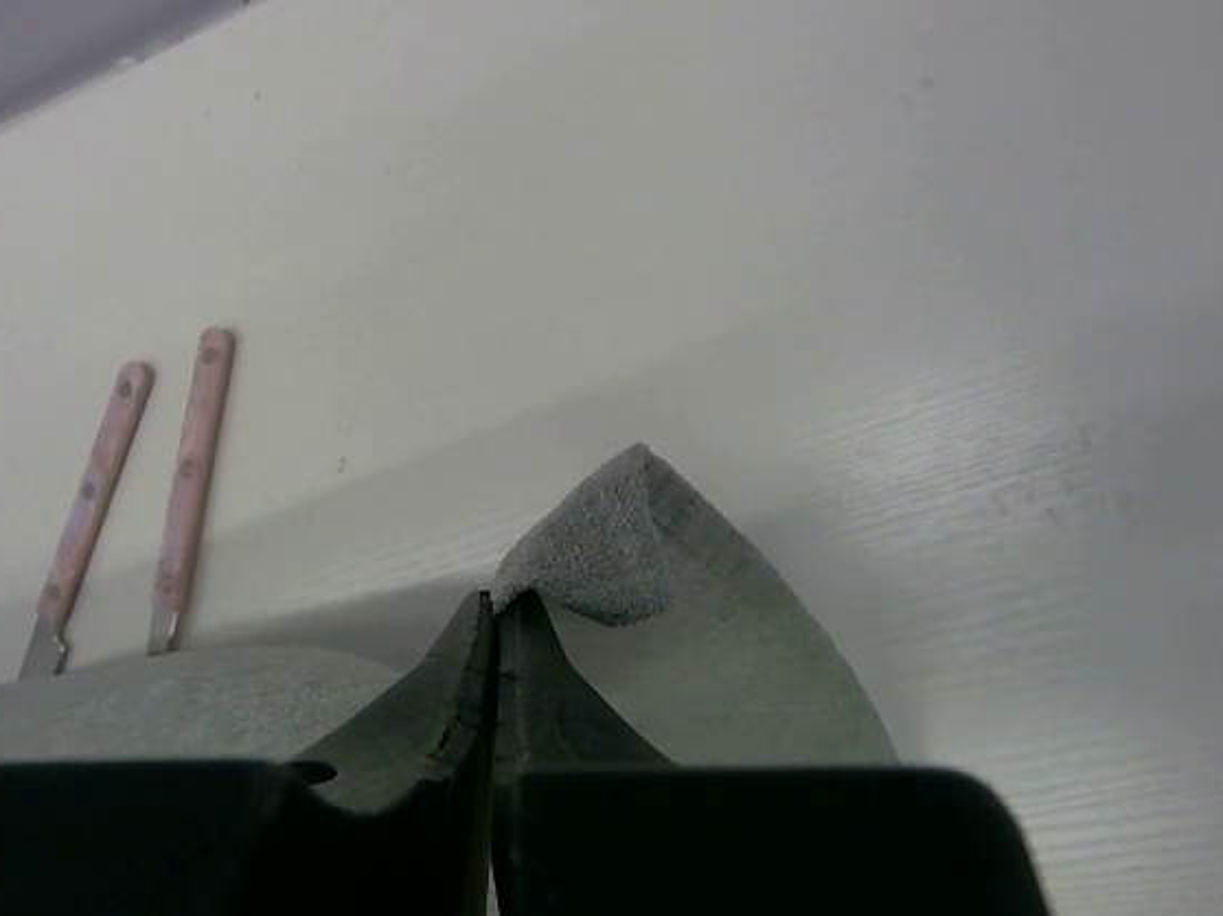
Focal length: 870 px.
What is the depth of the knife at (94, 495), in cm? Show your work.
True span ≈ 14.1 cm
Endpoints: (37, 676), (136, 362)
Span in pixels = √((136 − 37)² + (676 − 362)²) = 329 px
Depth = focal length × true span / span in pixels = 870 × 14.1 / 329 = 37.3 cm
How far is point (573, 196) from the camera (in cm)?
31.2
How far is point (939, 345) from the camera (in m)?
0.278
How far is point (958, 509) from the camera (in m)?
0.275
